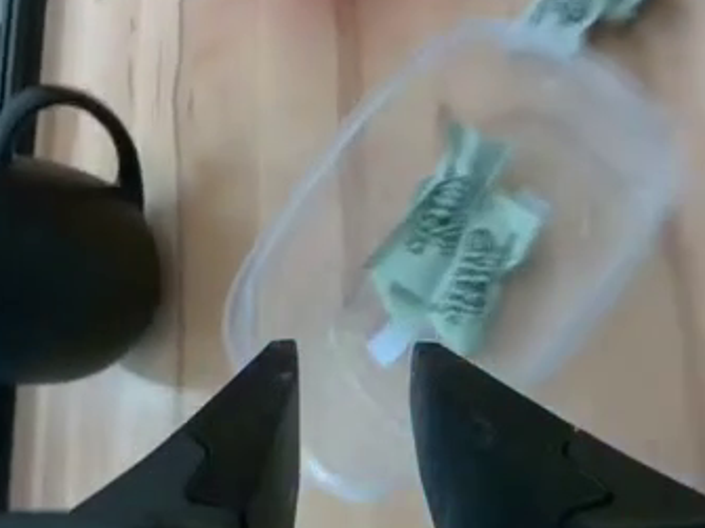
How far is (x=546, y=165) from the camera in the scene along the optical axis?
0.771 feet

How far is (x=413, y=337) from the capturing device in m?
0.251

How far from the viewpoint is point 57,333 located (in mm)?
271

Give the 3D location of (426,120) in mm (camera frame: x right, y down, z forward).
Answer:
(27, -55, 263)

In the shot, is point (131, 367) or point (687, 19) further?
point (131, 367)

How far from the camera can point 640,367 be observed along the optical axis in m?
0.211

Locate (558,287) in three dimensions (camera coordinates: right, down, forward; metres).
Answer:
(0.066, 0.007, 0.226)

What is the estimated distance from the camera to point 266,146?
30.6 cm

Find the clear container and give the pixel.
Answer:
(605, 99)

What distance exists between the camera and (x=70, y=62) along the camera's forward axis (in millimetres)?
403

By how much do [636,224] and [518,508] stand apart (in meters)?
0.168

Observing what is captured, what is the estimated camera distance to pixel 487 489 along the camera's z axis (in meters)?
0.077

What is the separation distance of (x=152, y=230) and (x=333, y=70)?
0.124 meters

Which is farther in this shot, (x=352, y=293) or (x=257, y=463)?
(x=352, y=293)

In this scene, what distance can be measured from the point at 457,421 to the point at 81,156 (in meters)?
0.353

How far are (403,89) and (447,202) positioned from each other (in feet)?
0.209

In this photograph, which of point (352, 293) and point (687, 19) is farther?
point (352, 293)

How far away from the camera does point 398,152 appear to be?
0.268 metres
